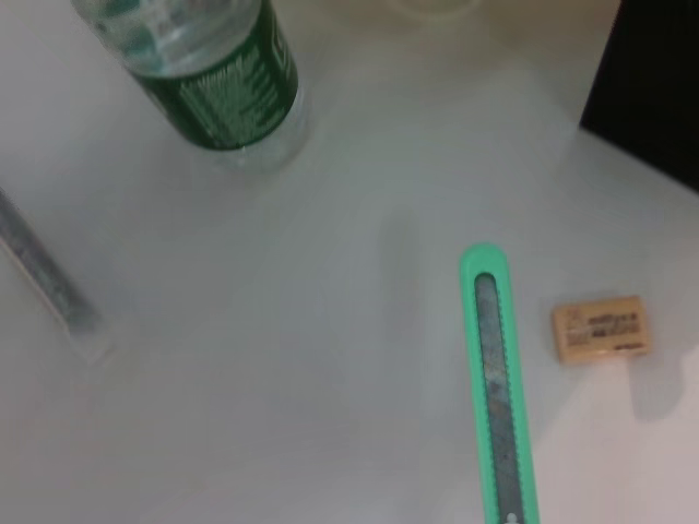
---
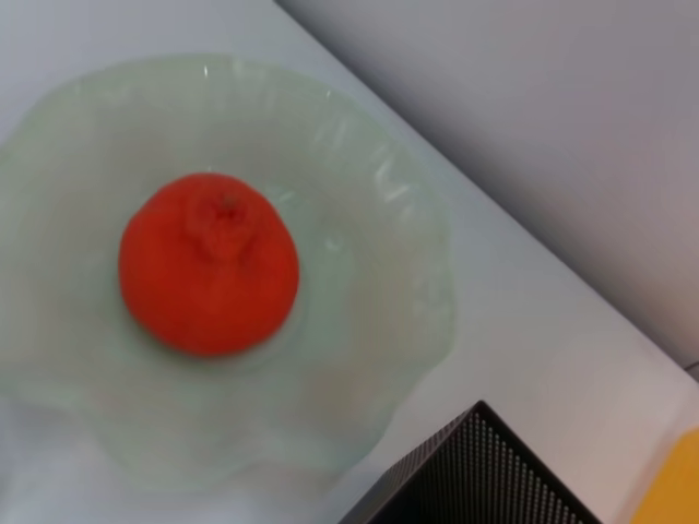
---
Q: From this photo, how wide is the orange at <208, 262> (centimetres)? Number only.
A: 8.4
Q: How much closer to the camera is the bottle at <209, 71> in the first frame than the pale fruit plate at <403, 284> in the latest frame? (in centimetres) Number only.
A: 12.2
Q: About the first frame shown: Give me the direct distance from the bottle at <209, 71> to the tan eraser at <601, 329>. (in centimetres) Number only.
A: 17.2
